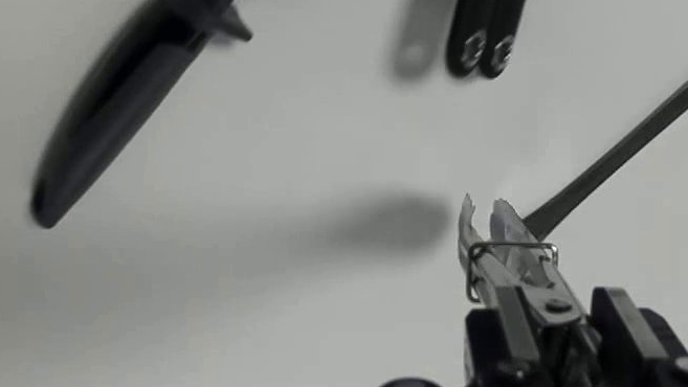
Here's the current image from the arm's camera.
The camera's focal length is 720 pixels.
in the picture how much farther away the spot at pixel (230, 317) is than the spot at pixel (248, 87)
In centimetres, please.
Approximately 5.1 centimetres
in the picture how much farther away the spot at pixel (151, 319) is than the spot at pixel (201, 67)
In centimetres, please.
Approximately 5.3 centimetres
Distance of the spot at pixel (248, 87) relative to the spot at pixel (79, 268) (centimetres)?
Approximately 12.7 centimetres
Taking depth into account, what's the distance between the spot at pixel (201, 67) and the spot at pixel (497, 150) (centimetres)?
Approximately 14.6 centimetres
